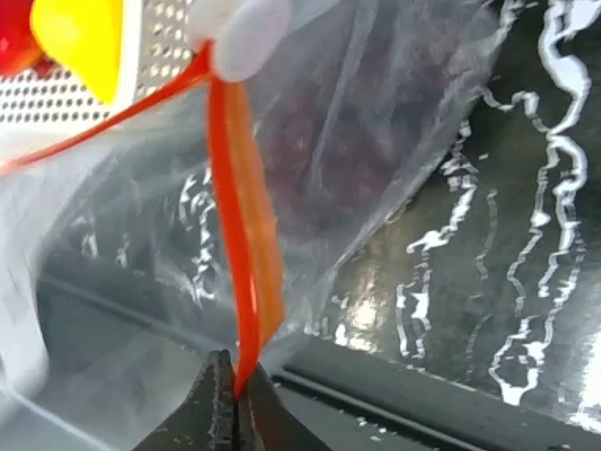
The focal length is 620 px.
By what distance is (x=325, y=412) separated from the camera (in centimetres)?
39.7

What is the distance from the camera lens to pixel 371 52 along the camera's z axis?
1.172ft

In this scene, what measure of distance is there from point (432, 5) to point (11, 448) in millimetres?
555

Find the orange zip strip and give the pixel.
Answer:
[240,219]

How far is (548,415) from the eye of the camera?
0.33 m

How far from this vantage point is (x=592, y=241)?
31.6 centimetres

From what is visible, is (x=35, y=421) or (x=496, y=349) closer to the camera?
(x=496, y=349)

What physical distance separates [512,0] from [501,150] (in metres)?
0.07

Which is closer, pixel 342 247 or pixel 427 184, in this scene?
pixel 427 184

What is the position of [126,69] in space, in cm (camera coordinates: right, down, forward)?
(-9.6, -8.4, 33.8)

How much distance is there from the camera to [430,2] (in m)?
0.34

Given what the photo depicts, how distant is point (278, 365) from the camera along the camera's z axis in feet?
1.38

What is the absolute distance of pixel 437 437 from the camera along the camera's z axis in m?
0.37

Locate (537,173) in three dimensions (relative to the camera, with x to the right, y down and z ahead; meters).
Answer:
(0.119, -0.025, 0.325)

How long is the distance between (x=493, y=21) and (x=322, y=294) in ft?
0.59

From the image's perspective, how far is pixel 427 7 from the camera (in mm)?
344

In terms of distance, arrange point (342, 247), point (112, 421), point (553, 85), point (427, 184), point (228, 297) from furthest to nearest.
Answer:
point (112, 421) → point (228, 297) → point (342, 247) → point (427, 184) → point (553, 85)

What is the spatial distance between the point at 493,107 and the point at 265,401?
0.26 metres
